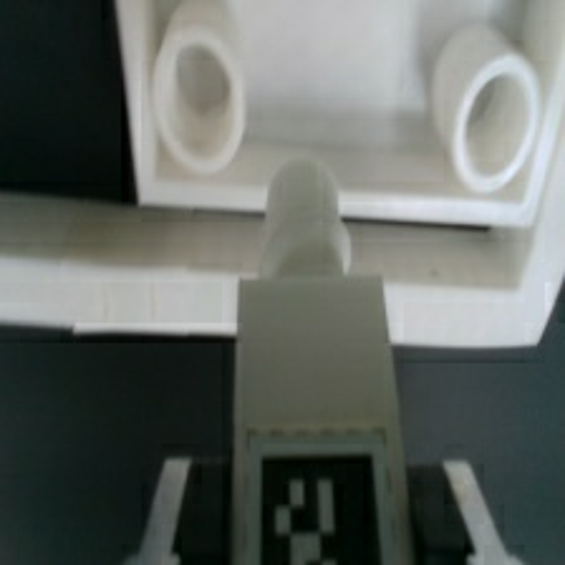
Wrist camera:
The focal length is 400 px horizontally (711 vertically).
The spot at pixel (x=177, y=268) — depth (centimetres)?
17.6

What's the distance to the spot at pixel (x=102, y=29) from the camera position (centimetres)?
16.5

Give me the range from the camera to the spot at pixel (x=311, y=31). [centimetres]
16.9

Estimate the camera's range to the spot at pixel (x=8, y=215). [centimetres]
17.9

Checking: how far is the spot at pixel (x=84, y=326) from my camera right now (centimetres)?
18.0

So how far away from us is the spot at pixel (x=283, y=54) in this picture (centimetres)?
17.1

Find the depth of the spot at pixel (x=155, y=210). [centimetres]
19.1

